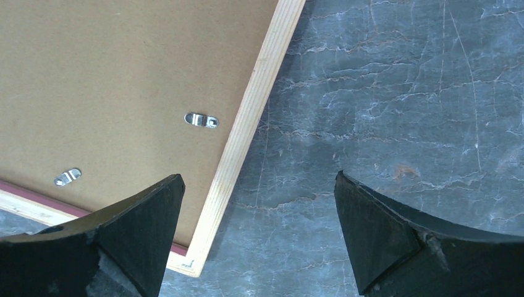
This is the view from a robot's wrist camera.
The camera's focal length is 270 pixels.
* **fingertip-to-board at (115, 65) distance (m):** 0.129
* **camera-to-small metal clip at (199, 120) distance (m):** 0.189
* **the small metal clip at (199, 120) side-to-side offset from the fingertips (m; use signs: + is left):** +0.042
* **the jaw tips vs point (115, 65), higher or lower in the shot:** lower
